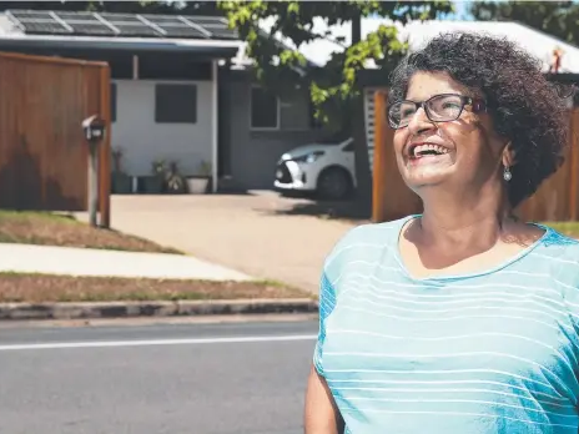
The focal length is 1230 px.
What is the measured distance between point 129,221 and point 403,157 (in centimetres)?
1703

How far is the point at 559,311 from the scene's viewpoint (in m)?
2.49

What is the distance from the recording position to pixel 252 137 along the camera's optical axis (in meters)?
27.8

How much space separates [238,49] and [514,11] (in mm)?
15654

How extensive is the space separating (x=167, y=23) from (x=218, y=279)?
15132 millimetres

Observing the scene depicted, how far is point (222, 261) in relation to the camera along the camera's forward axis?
15.5 m

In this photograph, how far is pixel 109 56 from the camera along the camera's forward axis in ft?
84.4

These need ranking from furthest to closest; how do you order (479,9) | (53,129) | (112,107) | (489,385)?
(479,9)
(112,107)
(53,129)
(489,385)

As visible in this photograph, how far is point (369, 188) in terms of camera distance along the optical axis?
22432 millimetres

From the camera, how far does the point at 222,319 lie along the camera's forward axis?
11565mm

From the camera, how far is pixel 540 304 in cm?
250

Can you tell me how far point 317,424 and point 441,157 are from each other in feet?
2.18

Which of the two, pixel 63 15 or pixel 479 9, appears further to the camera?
pixel 479 9

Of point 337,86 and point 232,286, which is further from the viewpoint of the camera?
point 337,86

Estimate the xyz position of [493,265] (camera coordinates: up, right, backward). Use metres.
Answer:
(-0.10, 0.44, -2.65)

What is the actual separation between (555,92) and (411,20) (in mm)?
18763

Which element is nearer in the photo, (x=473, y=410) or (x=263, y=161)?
(x=473, y=410)

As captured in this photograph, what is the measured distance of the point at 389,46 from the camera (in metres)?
20.6

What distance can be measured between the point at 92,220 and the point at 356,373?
47.9 feet

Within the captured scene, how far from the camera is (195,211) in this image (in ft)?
71.1

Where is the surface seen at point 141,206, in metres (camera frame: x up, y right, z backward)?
(0.19, -2.69, -22.34)

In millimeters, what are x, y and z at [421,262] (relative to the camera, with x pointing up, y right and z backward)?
(-102, 294, -2741)

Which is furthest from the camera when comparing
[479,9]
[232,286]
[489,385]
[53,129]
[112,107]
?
[479,9]
